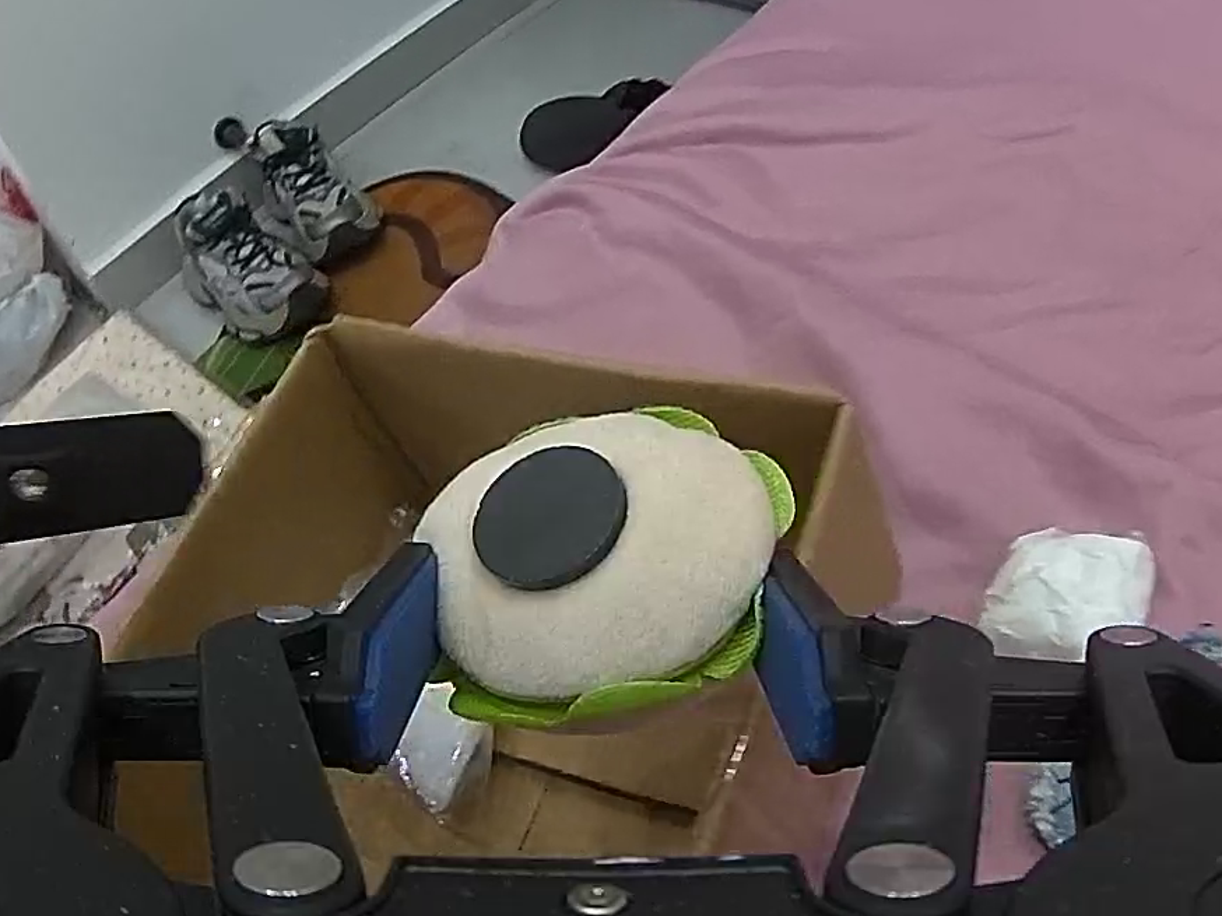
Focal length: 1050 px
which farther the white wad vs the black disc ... white wad
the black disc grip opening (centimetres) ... 2.2
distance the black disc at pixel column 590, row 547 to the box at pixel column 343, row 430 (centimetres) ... 18.0
